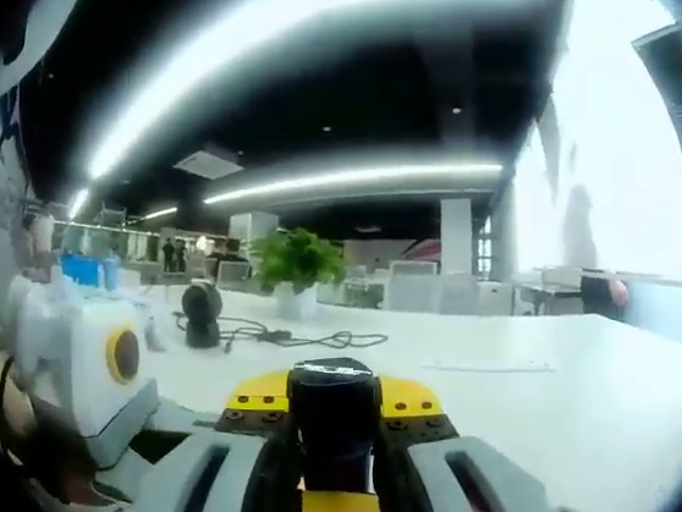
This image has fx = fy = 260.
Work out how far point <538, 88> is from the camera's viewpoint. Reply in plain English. Roughly 1.66 m from the viewpoint.
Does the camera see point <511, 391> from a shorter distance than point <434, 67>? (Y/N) Y
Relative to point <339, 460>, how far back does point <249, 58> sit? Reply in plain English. 1.58 m more distance.
